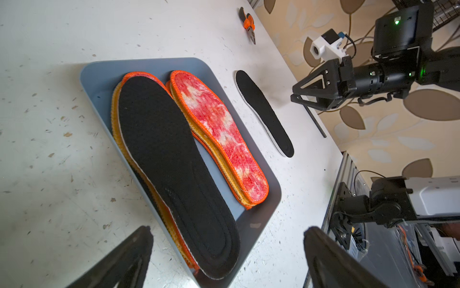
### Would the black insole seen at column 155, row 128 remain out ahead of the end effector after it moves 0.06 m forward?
yes

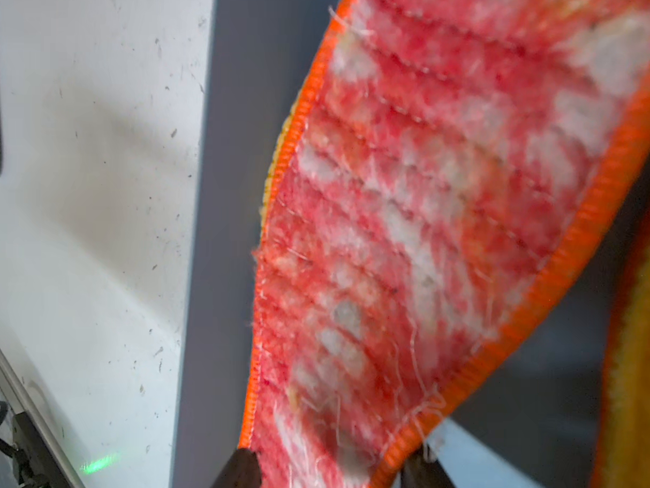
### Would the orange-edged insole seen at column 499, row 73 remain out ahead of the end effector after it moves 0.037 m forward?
no

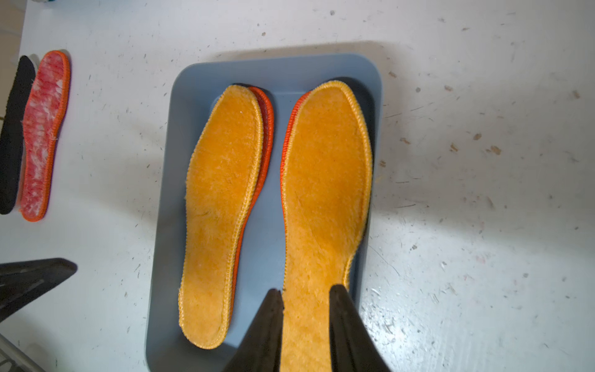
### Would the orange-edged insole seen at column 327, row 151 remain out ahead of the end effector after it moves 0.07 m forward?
yes

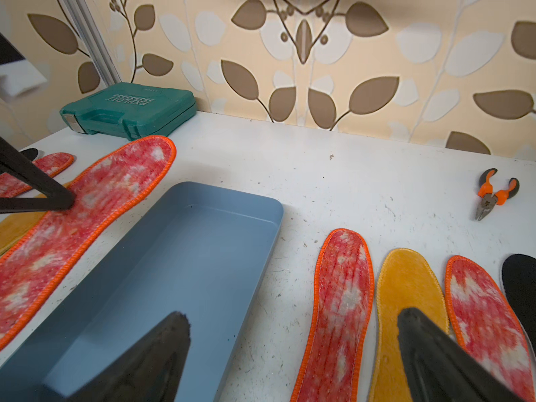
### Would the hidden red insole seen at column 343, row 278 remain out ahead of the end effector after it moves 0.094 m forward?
yes

